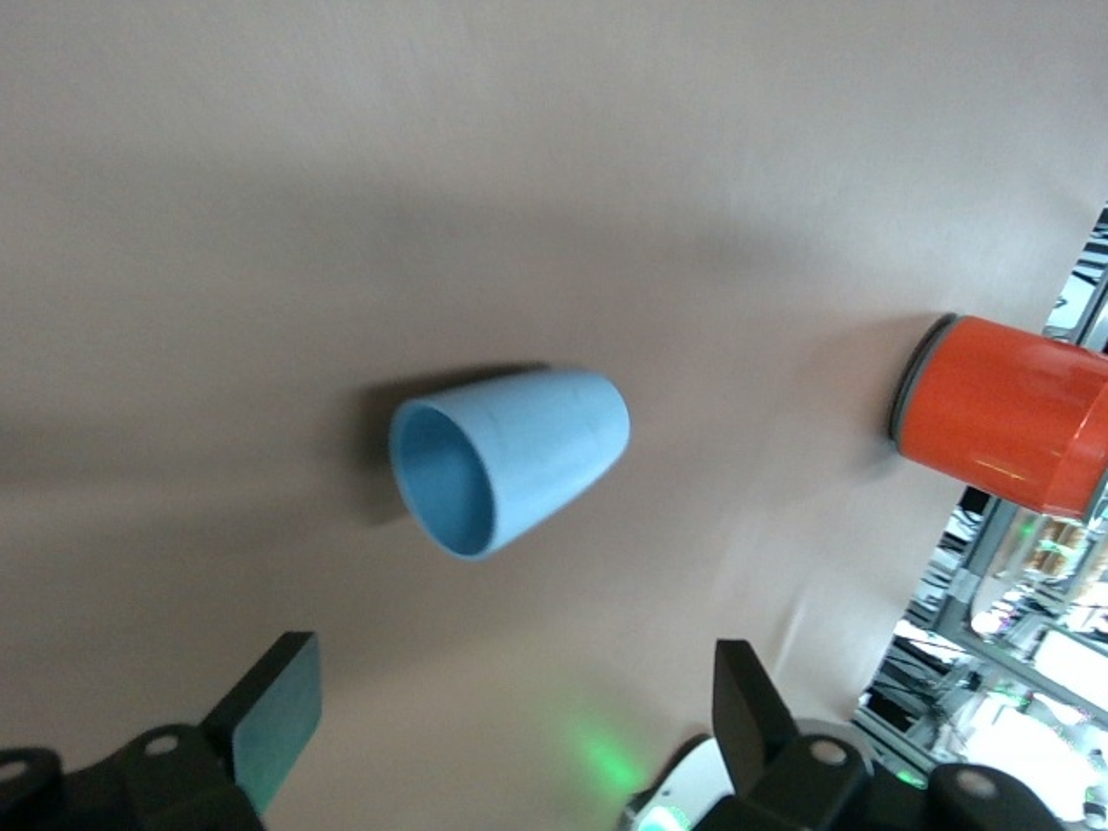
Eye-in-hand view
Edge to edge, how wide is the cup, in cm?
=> 7 cm
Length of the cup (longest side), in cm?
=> 12 cm
